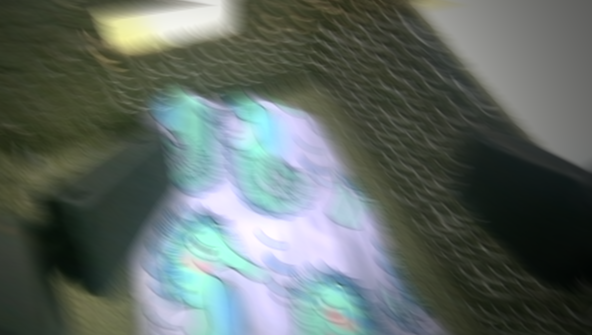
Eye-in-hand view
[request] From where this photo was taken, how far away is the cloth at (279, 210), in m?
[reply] 0.207 m
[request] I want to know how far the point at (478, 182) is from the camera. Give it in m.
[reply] 0.083 m
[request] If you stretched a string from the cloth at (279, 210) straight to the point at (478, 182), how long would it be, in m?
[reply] 0.140 m
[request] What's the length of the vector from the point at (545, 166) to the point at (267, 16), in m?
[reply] 0.203 m
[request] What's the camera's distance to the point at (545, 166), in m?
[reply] 0.066 m
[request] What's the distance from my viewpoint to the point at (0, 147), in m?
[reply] 0.194 m
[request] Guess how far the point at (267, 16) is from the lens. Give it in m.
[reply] 0.219 m
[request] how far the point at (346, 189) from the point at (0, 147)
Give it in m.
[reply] 0.228 m
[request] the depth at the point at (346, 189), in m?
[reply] 0.209 m
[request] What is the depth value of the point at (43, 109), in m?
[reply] 0.199 m
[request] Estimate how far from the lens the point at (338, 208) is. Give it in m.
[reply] 0.202 m
